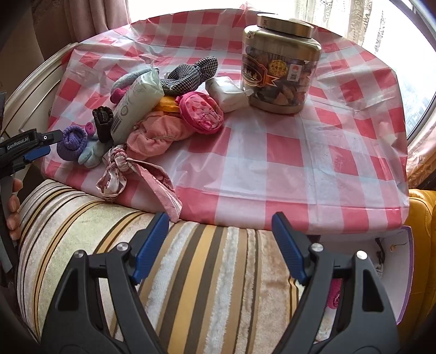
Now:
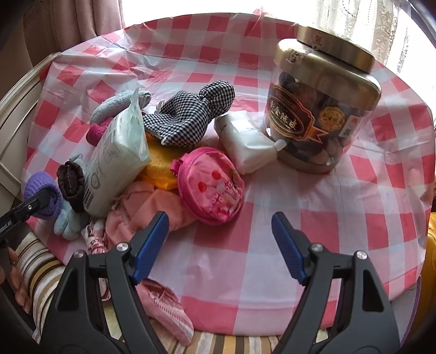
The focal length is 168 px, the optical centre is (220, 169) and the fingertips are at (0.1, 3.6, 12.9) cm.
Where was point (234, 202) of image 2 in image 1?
[215, 120]
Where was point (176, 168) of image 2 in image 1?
[179, 100]
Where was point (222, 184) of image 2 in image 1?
[207, 108]
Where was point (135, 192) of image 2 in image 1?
[151, 116]
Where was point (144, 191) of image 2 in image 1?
[157, 115]
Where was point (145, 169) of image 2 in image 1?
[159, 103]
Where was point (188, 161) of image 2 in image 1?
[186, 96]
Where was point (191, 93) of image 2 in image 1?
[188, 64]
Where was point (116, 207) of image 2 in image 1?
[136, 128]
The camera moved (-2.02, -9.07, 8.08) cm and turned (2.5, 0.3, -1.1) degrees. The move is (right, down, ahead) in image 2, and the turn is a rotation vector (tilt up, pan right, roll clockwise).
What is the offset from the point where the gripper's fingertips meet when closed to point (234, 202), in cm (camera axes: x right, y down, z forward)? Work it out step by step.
Same point in image 1: (215, 120)
Lens distortion: small
Without the rotation = (215, 120) rotated by (-2.5, -0.3, 1.1) degrees = (215, 128)
Disparity in y = 128 - 202 = -74 px
Pixels from centre = 128 - 169 = -41 px
Depth = (focal length * move down - pixels from centre * move ahead) / disparity = (168 * (-9.07) - (-41) * 8.08) / (-74) = (-1523.76 - (-331.28)) / (-74) = -1192.48 / (-74) = 16.1 cm
Right of the camera = (x - centre x) * depth / focal length = (234 - 220) * 16.1 / 168 = 1.3 cm
Down from the camera = (y - centre y) * depth / focal length = (202 - 169) * 16.1 / 168 = 3.2 cm
Offset = (right, down, depth) - fingertips = (1.3, 3.2, 16.1) - (0.1, 3.6, 12.9) = (1.2, -0.4, 3.2) cm
Would closing now pinch that exact spot? no
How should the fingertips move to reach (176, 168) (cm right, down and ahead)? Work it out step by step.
Same point in image 1: (179, 100)
Lens distortion: too large to triangulate
Depth: about 14.7 cm
Right of the camera = (x - centre x) * depth / focal length = (176 - 220) * 14.7 / 168 = -3.8 cm
Down from the camera = (y - centre y) * depth / focal length = (168 - 169) * 14.7 / 168 = -0.1 cm
Offset = (right, down, depth) - fingertips = (-3.8, -0.1, 14.7) - (0.1, 3.6, 12.9) = (-3.9, -3.7, 1.8) cm
Would closing now pinch that exact spot? no
